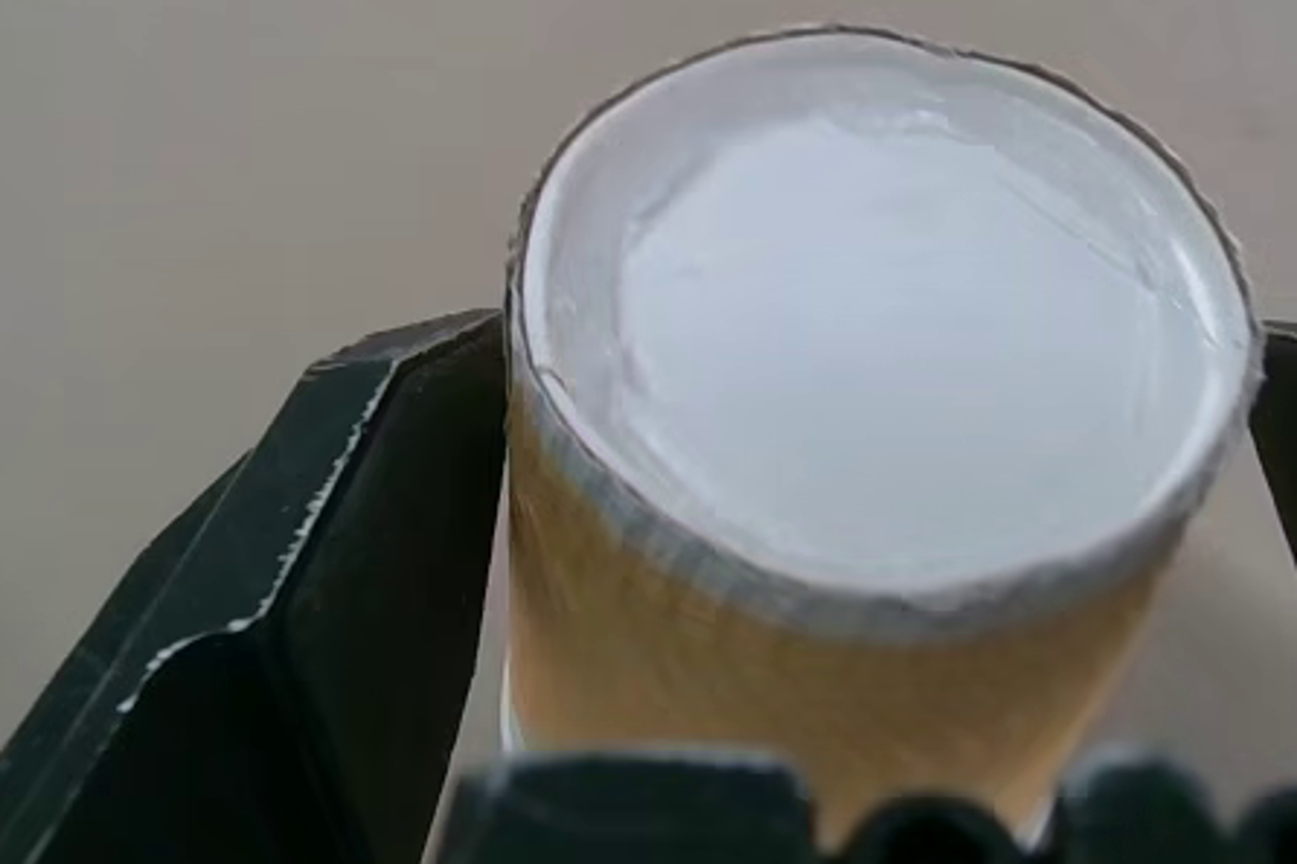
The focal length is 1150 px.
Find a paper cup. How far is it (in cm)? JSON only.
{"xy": [888, 336], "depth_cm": 8.3}
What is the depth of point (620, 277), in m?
0.08
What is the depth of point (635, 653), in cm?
7.8
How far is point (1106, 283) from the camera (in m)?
0.09
